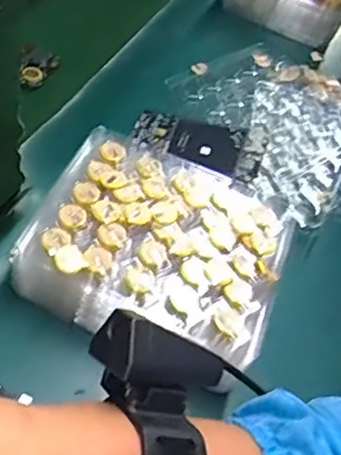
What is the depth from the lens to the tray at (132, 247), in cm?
45.2
